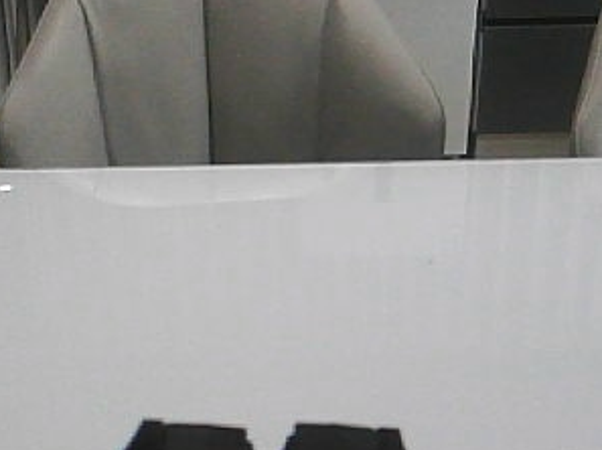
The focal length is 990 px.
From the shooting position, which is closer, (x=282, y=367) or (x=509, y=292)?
(x=282, y=367)

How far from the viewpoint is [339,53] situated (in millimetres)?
1137

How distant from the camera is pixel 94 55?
1.12 meters

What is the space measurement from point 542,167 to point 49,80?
0.52m

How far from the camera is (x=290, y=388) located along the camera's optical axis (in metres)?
0.52

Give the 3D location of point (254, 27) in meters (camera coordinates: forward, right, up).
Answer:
(1.164, -0.054, 0.229)

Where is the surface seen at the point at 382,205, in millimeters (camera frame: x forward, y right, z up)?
(794, 64, 15)

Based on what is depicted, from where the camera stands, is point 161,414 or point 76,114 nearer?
point 161,414

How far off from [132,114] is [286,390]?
0.68 m

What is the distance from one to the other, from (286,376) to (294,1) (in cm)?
71.3

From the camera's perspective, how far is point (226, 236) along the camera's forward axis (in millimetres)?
733

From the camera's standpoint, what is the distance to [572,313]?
0.60 meters

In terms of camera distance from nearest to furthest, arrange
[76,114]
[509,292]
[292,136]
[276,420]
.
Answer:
[276,420], [509,292], [76,114], [292,136]

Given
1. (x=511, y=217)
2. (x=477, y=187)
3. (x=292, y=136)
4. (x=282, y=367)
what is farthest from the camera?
(x=292, y=136)

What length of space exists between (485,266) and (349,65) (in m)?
0.50

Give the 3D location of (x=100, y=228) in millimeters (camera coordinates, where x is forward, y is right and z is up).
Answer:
(748, -152, -2)

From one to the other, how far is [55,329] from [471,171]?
43.1 centimetres

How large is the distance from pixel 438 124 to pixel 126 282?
20.77 inches

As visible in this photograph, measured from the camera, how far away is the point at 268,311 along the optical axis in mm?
608

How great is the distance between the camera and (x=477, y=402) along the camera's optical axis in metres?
0.51

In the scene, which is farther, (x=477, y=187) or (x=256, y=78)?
(x=256, y=78)

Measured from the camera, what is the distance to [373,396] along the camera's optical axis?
20.07 inches

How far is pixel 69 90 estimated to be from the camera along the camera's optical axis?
42.66 inches
